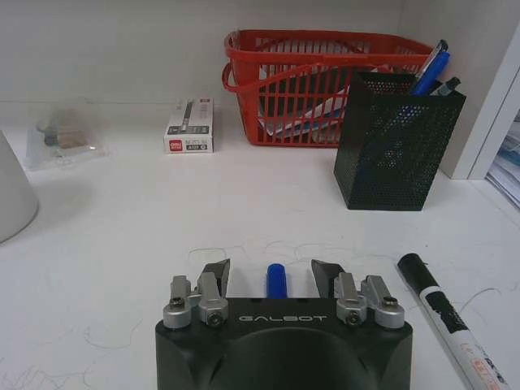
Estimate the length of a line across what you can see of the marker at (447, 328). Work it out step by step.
True span ≈ 1.5 cm
Opposite edges: (440, 334), (462, 319)
Span in pixels = sqrt((462 - 440)^2 + (334 - 319)^2) = 27 px
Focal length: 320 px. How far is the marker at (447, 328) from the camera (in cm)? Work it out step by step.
Depth = focal length * true span / span in pixels = 320 * 1.5 / 27 = 17.8 cm
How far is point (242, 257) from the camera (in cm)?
25.0
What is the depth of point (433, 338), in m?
0.197
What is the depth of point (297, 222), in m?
0.287
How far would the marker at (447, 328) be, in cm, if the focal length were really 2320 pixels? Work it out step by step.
Depth = focal length * true span / span in pixels = 2320 * 1.5 / 27 = 128.9 cm
